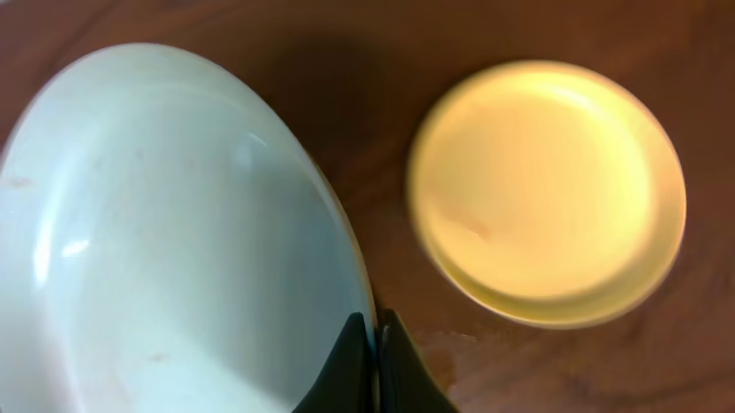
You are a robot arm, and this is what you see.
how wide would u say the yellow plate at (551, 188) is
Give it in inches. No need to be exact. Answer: 8 in.
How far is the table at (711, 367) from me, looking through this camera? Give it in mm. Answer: 247 mm.
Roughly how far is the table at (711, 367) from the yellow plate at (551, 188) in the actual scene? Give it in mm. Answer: 155 mm.
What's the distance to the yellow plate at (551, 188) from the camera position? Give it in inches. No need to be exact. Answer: 11 in.
